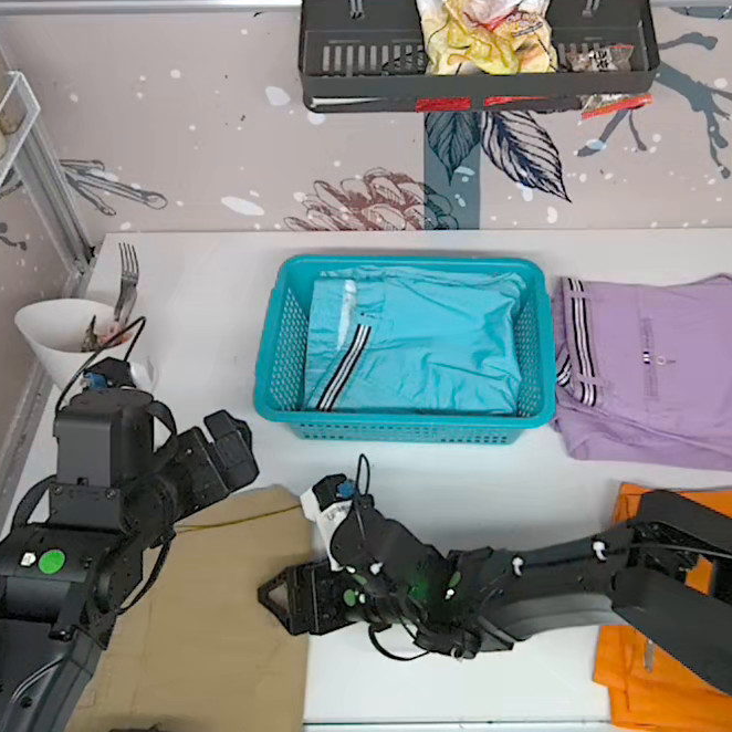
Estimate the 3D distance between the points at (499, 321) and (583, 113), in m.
0.289
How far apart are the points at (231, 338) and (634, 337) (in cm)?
55.1
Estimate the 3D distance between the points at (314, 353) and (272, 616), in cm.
34.9
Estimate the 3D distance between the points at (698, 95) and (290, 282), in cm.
62.2
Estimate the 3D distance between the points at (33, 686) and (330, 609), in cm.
36.0
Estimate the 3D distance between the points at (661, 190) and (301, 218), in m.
0.558
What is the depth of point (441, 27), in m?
0.892
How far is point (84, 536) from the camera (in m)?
0.516
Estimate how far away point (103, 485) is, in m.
0.541
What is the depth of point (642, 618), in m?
0.504
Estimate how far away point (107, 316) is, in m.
1.023
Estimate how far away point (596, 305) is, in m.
1.126
